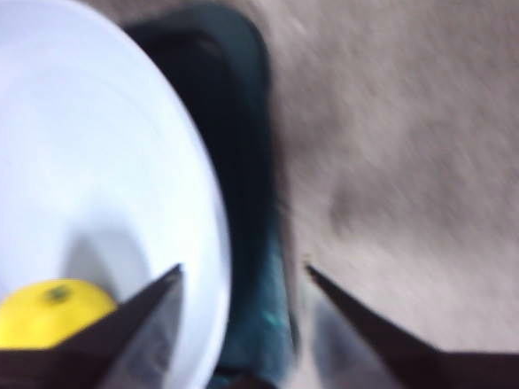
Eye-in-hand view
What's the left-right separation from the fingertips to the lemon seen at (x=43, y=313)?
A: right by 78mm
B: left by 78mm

B

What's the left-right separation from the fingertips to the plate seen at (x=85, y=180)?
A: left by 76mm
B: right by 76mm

A

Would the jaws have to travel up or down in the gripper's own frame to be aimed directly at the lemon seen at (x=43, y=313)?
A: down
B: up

A

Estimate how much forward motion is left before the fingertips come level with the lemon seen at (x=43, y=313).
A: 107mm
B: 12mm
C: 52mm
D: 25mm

D

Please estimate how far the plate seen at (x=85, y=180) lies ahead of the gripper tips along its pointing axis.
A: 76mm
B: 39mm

A

